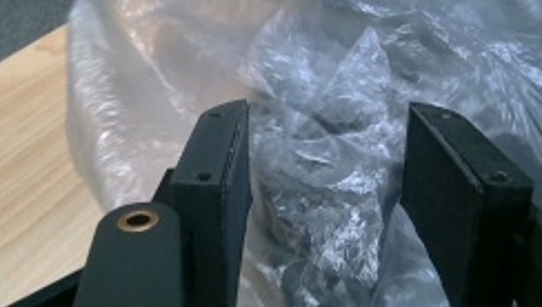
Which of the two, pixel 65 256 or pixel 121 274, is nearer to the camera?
pixel 121 274

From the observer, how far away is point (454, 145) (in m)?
0.085

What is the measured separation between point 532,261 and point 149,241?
0.174 feet

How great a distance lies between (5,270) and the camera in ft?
1.119

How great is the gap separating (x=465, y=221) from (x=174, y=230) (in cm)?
4.5

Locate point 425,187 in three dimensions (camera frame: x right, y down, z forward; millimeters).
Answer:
(30, 7, 94)

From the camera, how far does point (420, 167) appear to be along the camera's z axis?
0.096 metres

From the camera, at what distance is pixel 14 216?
1.187ft

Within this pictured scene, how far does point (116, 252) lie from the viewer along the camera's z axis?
6.3 cm

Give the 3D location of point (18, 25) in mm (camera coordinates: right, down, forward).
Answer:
(-665, -338, 1268)

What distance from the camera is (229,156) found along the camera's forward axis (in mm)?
82

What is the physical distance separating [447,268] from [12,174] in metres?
0.372

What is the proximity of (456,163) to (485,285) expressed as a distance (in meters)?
0.020

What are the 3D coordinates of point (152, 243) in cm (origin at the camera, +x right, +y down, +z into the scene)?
(-1.5, 1.2, 6.5)

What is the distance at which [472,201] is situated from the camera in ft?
0.247

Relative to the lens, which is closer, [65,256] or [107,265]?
[107,265]

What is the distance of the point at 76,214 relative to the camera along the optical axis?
37.4 cm

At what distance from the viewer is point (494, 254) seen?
7.6 centimetres

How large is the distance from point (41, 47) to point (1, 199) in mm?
157

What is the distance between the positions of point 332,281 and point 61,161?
32.6cm
